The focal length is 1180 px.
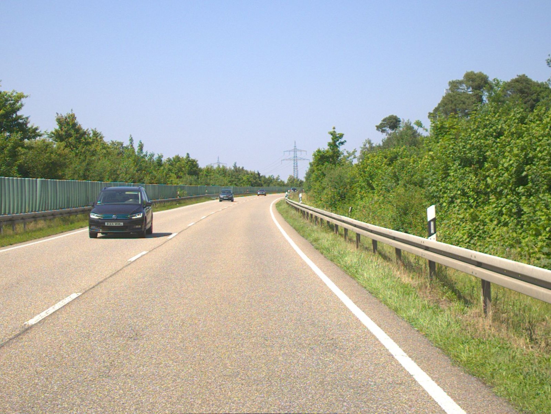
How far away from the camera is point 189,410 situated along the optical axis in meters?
8.12

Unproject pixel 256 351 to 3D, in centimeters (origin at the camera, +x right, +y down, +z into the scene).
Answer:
(-18, 135, 1110)

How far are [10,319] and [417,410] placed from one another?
678 centimetres

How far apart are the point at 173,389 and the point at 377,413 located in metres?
1.74

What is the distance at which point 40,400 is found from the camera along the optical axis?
334 inches

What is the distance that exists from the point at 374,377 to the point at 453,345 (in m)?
2.08

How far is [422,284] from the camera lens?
730 inches

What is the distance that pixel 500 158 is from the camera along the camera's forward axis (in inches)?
1132

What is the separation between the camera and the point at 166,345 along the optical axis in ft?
37.7

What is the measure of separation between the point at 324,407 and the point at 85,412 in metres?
1.67

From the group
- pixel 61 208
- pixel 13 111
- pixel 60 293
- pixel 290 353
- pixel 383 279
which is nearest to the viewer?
pixel 290 353

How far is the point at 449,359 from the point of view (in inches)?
420

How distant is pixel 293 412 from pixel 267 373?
1581 mm

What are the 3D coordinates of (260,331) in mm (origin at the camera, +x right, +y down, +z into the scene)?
(-158, 1319, 12667)

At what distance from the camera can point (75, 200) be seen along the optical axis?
50.2 meters

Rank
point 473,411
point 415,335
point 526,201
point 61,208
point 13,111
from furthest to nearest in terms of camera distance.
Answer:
point 13,111 > point 61,208 > point 526,201 > point 415,335 > point 473,411

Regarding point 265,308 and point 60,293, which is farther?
point 60,293

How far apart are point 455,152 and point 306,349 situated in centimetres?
2617

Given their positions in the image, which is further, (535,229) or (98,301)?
(535,229)

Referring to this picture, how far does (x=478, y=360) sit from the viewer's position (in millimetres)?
10231

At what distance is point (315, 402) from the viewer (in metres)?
8.53

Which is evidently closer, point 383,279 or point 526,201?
point 383,279

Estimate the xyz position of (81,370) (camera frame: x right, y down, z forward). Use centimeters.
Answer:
(-164, 136, 990)
